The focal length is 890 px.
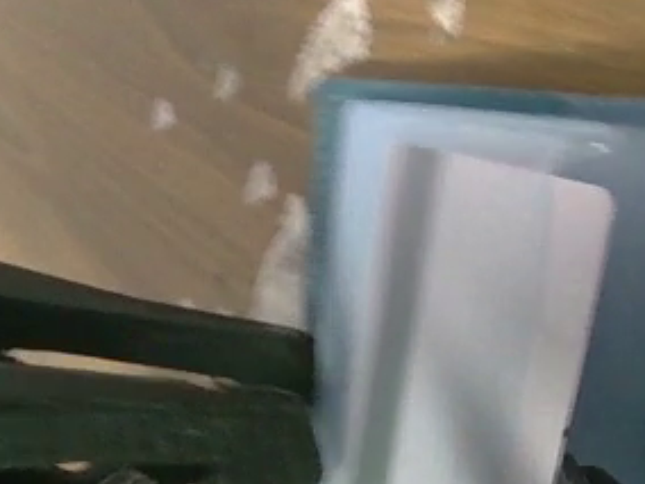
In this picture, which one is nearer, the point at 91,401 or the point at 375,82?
the point at 91,401

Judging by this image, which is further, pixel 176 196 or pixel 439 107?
pixel 176 196

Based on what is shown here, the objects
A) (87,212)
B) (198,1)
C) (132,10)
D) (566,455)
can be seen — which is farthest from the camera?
(87,212)

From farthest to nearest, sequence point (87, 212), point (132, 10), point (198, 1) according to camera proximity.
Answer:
point (87, 212), point (132, 10), point (198, 1)

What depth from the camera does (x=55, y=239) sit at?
295mm

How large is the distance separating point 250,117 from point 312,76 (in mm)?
24

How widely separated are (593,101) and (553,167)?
0.013 metres

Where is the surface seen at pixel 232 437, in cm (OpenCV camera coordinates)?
(-1.3, 2.8, 13.1)

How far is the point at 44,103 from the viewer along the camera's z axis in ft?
0.994

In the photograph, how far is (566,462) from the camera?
9.4 centimetres

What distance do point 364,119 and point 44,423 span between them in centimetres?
6.9

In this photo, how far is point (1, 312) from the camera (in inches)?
6.26

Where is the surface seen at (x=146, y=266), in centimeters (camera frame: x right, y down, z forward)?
(-4.6, 0.6, 23.6)

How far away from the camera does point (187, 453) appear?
129mm

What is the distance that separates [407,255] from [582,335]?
0.039 m

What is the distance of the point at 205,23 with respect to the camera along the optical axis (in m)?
0.208

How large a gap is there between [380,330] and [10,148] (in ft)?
0.789

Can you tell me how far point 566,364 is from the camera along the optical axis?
0.323ft

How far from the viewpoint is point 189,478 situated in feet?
0.444

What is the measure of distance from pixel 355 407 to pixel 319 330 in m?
0.022

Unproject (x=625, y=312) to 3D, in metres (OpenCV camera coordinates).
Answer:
(0.035, 0.008, 0.102)

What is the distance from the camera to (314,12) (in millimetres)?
171

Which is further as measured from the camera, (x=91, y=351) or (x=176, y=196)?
(x=176, y=196)
